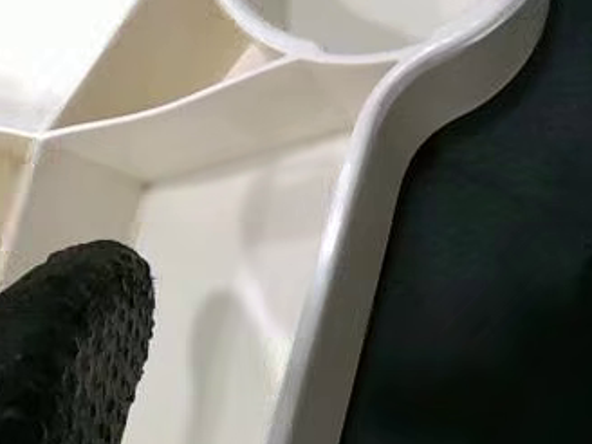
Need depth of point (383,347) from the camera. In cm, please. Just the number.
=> 12.1
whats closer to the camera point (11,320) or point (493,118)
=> point (11,320)
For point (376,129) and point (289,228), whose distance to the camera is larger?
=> point (289,228)
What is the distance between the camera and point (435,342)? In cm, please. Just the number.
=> 11.8
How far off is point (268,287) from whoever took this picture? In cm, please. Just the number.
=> 12.2
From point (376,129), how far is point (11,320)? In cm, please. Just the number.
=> 5.1
